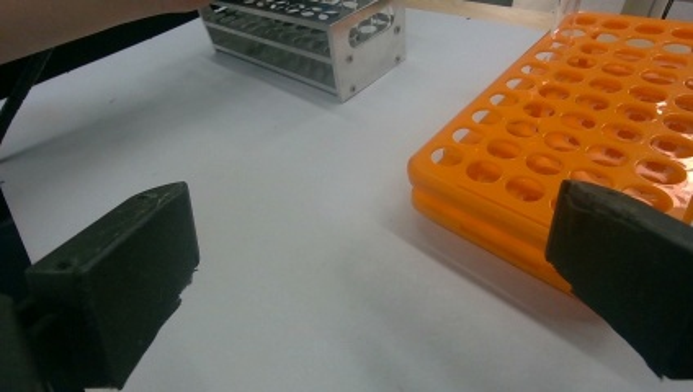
Depth estimate for point (592, 229), please. Roughly is fine.
Answer: 7 centimeters
checking depth order, the orange rack at (572, 123) or the metal rack at (327, 49) nearer the camera?
Answer: The orange rack
I want to know how far the metal rack at (327, 49) is from point (339, 255). Roughly is fine.
Answer: 19 centimeters
What's the distance from my viewpoint to point (339, 255)? Roughly is fine.
Answer: 22 centimeters
is point (254, 348) closer than 8 centimeters to the camera
Answer: No
Pick the nearer of point (509, 111) and point (509, 311).
Answer: Point (509, 311)
